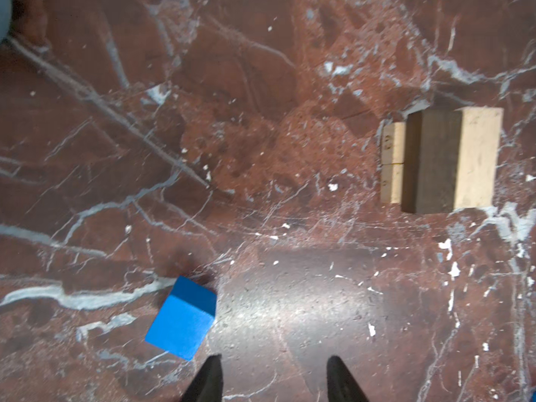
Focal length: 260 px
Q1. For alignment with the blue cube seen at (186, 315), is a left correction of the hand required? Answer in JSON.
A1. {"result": true}

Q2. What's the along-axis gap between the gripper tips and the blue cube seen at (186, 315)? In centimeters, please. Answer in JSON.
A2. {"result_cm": 5.0}

